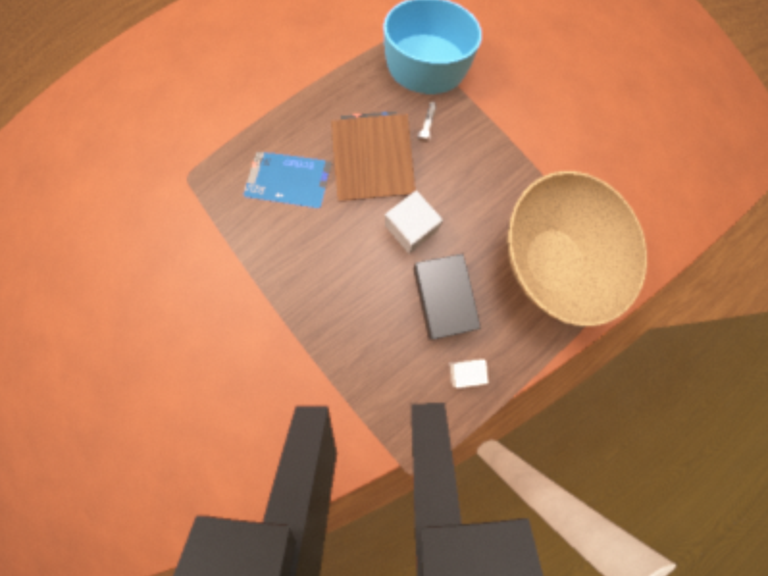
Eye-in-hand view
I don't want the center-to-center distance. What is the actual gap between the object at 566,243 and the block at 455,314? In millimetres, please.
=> 40
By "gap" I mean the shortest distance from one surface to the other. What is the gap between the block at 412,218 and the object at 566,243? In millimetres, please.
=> 61
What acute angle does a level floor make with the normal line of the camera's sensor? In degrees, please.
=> 81
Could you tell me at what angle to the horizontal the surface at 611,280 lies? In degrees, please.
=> 56
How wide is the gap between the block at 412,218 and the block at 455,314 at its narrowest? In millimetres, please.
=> 15
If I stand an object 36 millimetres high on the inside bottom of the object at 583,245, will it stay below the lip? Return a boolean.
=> true
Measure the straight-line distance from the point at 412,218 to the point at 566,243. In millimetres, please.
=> 169
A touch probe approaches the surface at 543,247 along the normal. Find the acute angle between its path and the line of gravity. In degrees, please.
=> 1
